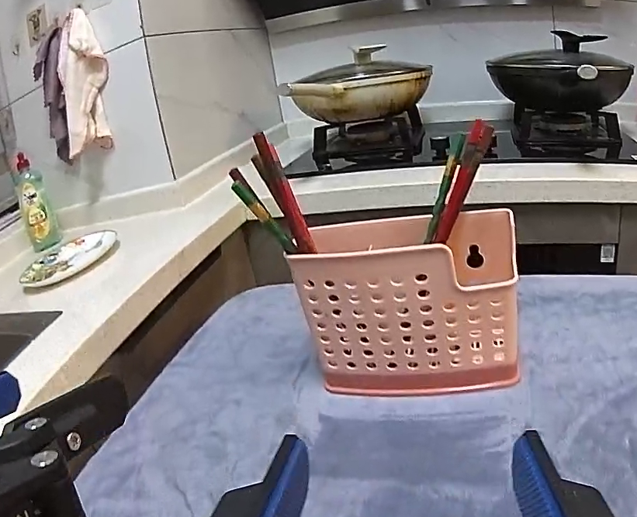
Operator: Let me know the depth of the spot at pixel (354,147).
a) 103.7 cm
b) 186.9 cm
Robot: a
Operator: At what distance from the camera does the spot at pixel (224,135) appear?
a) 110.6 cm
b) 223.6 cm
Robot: a
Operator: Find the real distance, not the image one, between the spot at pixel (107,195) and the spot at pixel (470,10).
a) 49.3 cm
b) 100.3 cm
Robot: b
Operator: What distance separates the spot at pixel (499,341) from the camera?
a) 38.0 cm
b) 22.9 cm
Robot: a
